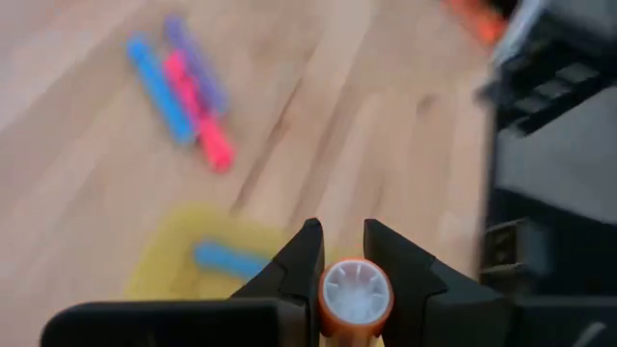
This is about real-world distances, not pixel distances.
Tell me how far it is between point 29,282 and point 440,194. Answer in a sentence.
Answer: Between point 29,282 and point 440,194, the distance is 0.348 meters.
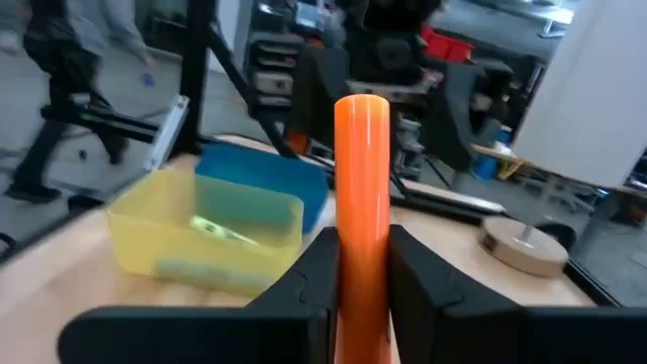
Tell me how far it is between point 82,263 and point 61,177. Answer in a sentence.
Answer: Between point 82,263 and point 61,177, the distance is 2.083 meters.
